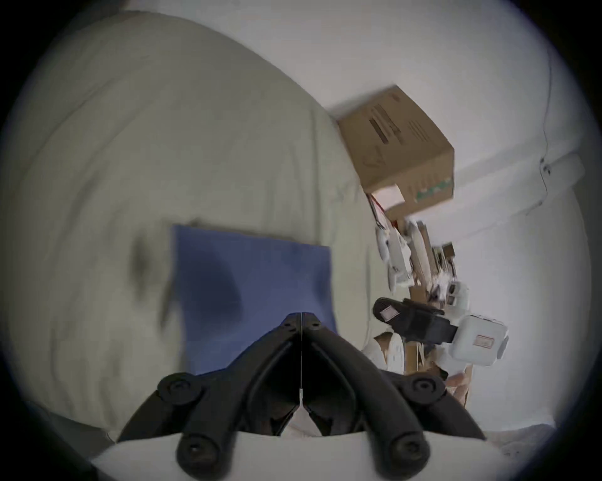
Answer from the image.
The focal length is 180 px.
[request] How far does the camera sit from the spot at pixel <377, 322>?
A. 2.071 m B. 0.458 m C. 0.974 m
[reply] B
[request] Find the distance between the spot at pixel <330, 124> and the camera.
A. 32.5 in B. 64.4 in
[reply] A
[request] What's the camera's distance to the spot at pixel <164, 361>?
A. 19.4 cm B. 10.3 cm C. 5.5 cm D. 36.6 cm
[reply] B
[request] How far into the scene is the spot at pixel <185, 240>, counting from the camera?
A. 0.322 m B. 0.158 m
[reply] B
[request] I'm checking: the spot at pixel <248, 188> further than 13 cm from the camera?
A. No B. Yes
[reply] B
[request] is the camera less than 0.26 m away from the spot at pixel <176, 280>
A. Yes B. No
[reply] A
